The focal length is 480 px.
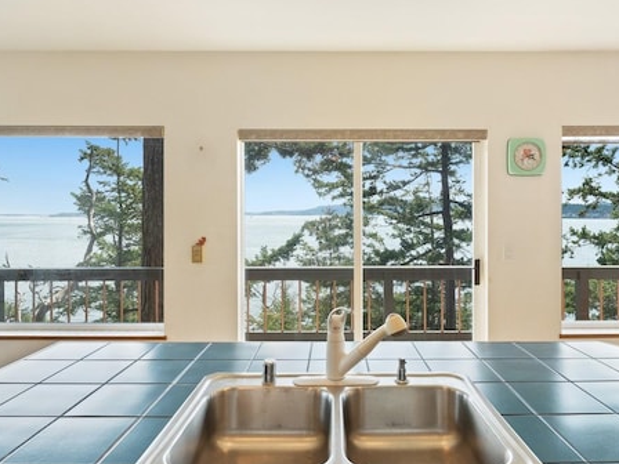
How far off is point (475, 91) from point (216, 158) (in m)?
1.88

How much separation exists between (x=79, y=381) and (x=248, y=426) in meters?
0.52

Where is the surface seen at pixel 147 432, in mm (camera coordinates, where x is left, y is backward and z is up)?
(370, -1122, -460)

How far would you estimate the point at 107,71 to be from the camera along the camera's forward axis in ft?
11.1

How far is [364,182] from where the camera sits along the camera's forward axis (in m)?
3.46

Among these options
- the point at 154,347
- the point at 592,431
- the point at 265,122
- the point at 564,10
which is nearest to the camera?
the point at 592,431

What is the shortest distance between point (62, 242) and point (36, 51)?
4.44 ft

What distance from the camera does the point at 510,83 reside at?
3233 mm

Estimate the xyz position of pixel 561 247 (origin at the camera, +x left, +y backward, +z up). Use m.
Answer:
(-1.80, -3.28, -0.11)

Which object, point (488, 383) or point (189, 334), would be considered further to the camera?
point (189, 334)

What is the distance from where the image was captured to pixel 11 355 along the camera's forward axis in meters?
3.50

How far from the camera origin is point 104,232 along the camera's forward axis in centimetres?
362

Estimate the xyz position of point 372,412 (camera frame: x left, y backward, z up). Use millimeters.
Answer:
(-187, -1399, -531)

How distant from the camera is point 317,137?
3325 mm

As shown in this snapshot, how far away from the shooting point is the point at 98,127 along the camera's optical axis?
3432mm

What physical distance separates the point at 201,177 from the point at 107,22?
1094 millimetres

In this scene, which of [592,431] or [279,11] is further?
[279,11]

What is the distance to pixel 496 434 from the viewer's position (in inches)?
42.3

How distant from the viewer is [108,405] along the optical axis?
4.21ft

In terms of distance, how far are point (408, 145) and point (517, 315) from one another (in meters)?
1.44

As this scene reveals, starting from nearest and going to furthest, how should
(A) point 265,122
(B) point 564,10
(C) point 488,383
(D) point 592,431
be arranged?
(D) point 592,431, (C) point 488,383, (B) point 564,10, (A) point 265,122

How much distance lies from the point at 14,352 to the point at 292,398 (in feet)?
9.61

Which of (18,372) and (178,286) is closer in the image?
(18,372)
